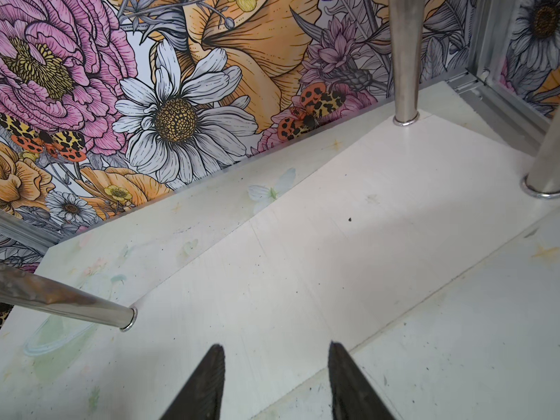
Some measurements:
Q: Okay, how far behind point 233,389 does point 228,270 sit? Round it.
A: Point 228,270 is farther by 7 cm.
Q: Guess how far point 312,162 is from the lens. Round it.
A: 45 cm or so.
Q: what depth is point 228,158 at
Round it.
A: The depth is 57 cm.
